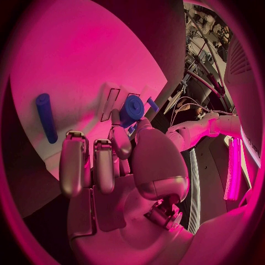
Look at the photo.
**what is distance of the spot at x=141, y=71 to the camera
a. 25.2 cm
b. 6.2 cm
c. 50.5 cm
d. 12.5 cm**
d

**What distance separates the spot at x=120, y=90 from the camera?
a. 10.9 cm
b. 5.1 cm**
a

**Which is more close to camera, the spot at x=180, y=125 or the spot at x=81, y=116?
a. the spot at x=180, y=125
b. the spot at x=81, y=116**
b

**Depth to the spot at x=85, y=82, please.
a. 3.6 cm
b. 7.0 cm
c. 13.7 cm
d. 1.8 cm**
b

